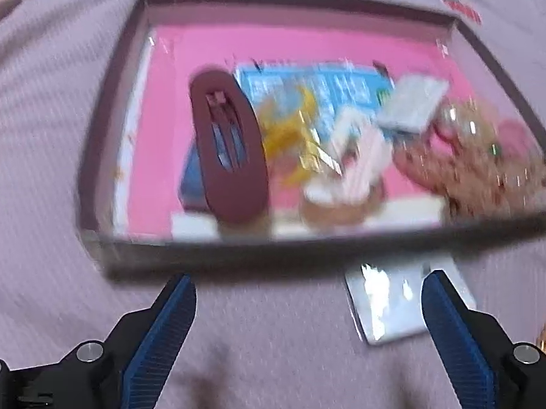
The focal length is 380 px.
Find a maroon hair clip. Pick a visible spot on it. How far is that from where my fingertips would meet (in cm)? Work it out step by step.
Where the fingertips would meet: at (305, 282), depth ≈ 13.1 cm
Maroon hair clip: at (227, 127), depth ≈ 18.8 cm
Ahead = object depth - fingertip depth = 18.8 - 13.1 = 5.7 cm
Right of the fingertips ≈ -4.0 cm
Down from the fingertips ≈ -6.4 cm
Total distance = sqrt(ahead^2 + right^2 + down^2) = sqrt(5.7^2 + (-4.0)^2 + (-6.4)^2) = 9.5 cm
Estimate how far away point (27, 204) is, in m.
0.172
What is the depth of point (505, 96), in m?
0.286
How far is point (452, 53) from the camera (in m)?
0.347
